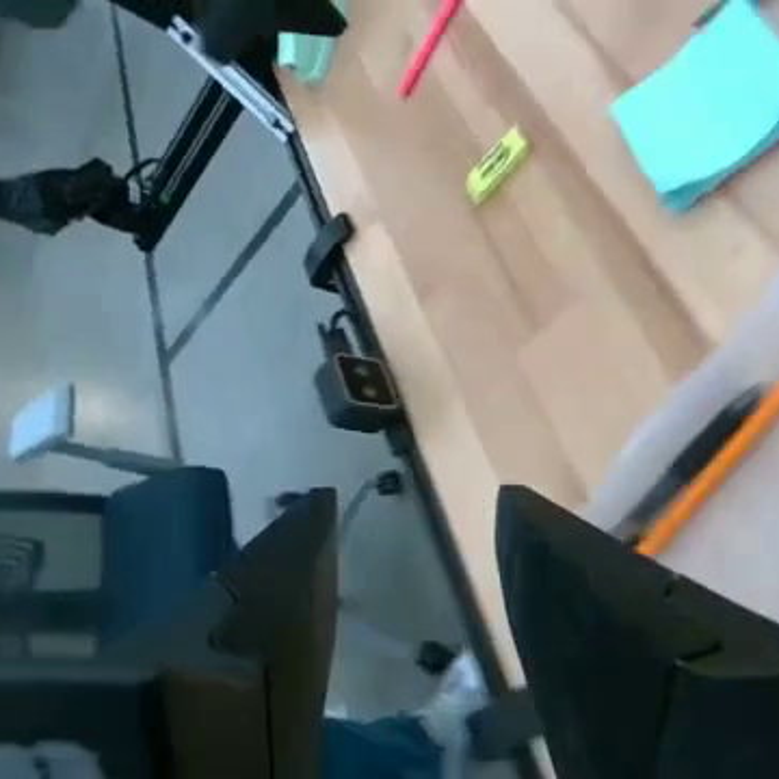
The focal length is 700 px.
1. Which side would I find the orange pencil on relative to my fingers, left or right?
right
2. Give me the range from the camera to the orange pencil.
~31.3 centimetres
